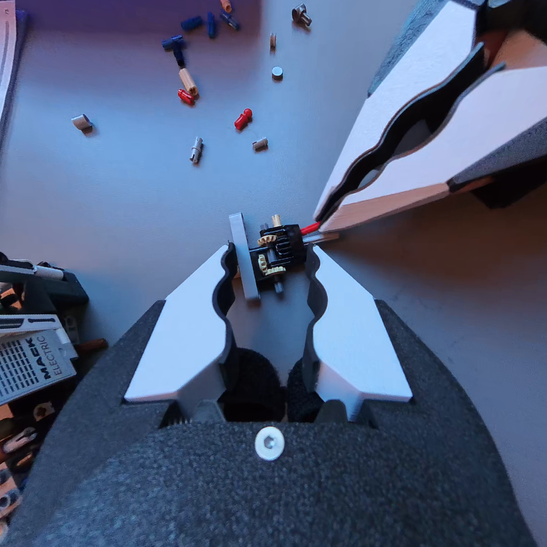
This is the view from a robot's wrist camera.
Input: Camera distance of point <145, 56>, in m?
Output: ~0.175 m
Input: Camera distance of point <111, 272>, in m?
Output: ~0.149 m
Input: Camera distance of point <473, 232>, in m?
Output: ~0.157 m
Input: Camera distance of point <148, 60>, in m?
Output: ~0.175 m
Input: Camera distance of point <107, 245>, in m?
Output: ~0.152 m
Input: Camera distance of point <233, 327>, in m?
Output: ~0.145 m
